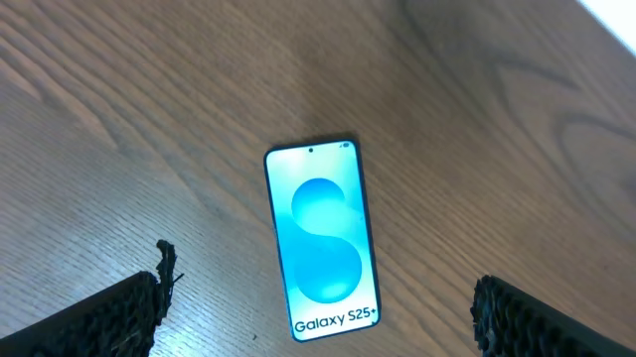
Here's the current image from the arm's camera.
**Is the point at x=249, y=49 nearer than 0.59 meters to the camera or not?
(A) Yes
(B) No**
(A)

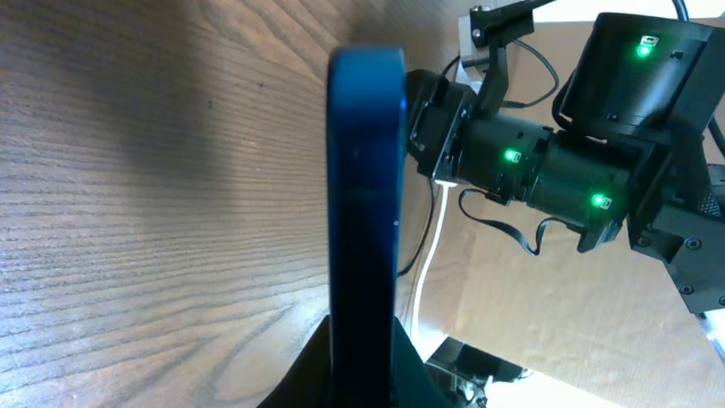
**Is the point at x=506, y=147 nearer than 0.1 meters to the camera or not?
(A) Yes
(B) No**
(B)

